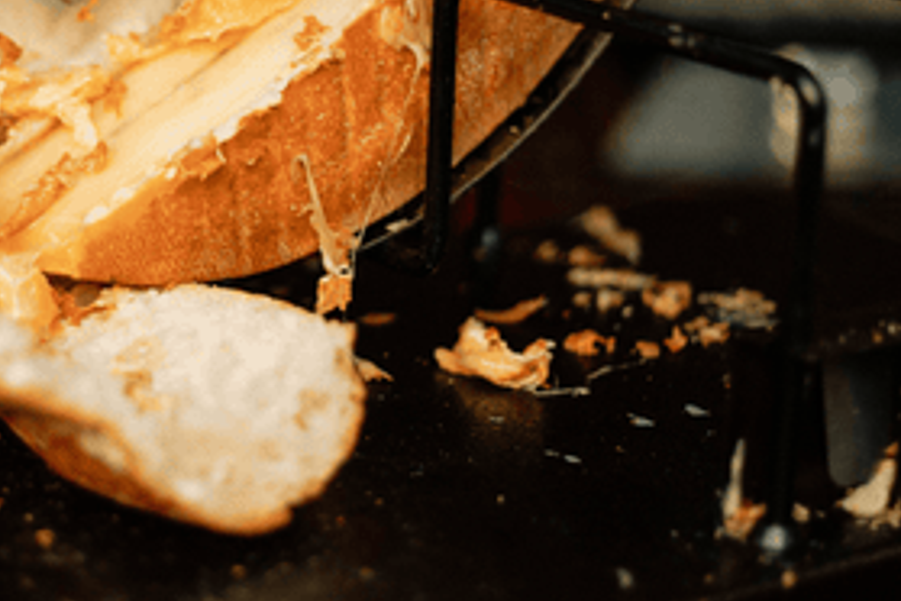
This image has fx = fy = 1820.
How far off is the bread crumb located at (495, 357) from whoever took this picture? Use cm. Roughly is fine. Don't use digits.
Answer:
Fifty-four centimetres.
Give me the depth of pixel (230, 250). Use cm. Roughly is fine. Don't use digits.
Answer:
Fifty-two centimetres.
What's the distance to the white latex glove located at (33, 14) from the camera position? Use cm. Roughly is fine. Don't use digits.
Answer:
Seventy-one centimetres.
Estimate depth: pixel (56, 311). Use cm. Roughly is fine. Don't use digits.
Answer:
Fifty centimetres.
